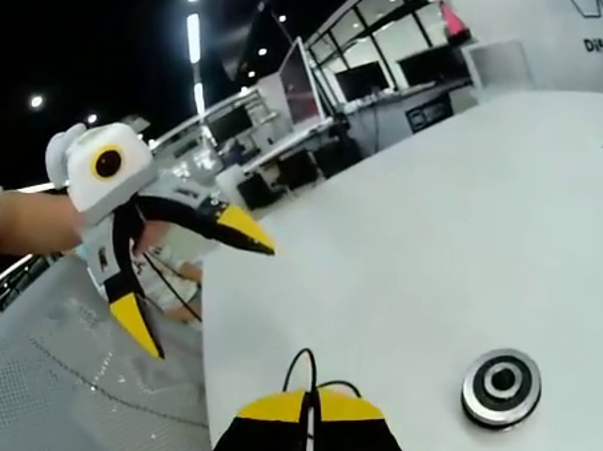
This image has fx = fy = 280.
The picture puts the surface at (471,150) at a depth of 410 millimeters.
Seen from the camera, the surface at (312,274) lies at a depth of 299 millimeters.
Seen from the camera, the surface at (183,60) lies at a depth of 2998 millimeters.
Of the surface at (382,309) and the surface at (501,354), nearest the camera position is the surface at (501,354).
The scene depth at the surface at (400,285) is 220 millimeters.
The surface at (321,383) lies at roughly 168 millimeters from the camera.
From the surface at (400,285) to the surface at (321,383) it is 104 millimeters.
